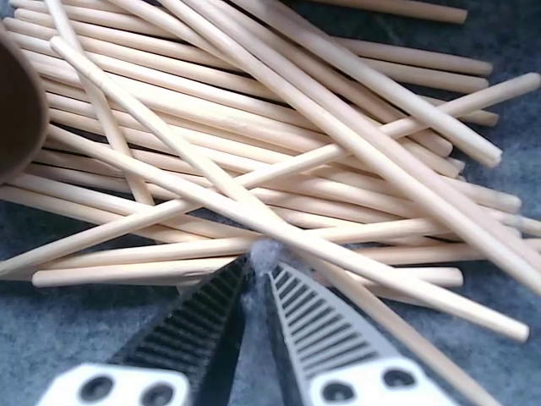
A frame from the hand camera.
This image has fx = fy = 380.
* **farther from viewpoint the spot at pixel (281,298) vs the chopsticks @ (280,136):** chopsticks @ (280,136)
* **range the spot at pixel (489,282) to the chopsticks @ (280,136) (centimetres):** 8.5
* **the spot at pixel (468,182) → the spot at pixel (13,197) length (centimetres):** 16.0
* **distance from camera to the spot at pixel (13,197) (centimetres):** 13.7
